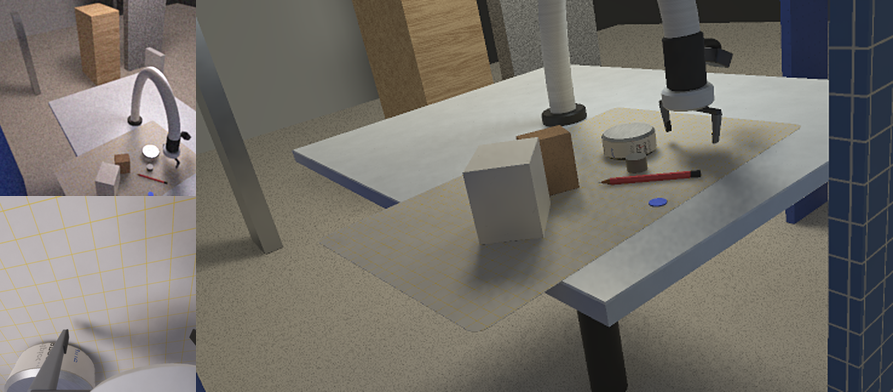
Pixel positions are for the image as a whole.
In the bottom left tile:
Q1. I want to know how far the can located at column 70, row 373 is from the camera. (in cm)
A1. 11.7

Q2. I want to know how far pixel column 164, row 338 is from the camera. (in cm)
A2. 14.4

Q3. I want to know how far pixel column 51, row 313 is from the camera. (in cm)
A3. 12.6

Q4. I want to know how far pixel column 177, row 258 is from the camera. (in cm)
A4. 10.6

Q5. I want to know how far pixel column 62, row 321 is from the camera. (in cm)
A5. 13.1

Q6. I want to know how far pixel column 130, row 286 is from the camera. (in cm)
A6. 11.6

